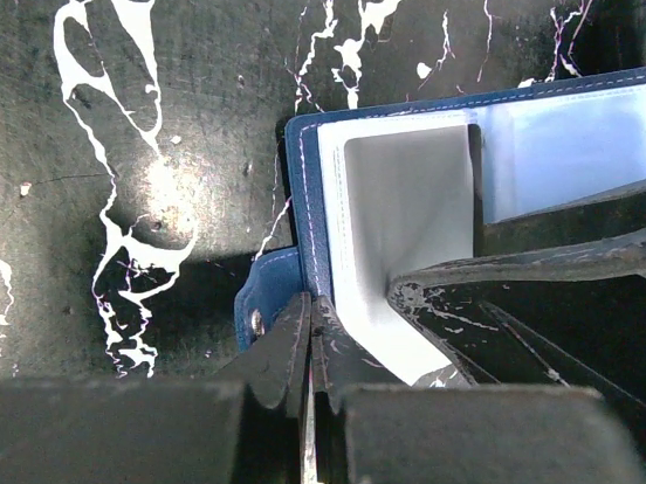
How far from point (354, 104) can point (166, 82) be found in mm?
60

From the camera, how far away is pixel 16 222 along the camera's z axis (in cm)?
11.1

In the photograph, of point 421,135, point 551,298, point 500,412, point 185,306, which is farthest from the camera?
point 421,135

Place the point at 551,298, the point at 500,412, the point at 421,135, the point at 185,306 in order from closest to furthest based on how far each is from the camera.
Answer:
1. the point at 500,412
2. the point at 551,298
3. the point at 185,306
4. the point at 421,135

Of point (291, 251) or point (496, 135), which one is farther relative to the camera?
point (496, 135)

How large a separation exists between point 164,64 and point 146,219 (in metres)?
0.042

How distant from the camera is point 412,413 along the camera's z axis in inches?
1.28

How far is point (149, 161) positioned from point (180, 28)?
1.46 inches

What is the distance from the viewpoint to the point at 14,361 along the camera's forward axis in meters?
0.115

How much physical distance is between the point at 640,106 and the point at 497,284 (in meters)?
0.094

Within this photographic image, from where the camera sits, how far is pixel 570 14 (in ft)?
0.652

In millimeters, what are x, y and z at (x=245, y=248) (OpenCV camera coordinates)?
(-24, 2, 141)

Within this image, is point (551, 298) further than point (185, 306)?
No

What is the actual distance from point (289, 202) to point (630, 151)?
122 millimetres

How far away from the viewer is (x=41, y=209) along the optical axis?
113 mm

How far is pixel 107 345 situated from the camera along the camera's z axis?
0.411ft

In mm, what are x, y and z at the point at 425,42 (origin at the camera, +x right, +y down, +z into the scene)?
(36, -71, 163)

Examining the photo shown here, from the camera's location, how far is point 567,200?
170 millimetres

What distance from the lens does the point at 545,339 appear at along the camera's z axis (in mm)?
114

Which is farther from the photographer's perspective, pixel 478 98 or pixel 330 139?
pixel 478 98

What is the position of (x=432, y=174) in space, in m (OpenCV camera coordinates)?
(0.039, -0.024, 0.162)

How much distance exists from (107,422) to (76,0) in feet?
0.380

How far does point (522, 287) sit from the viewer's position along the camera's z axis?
115 mm
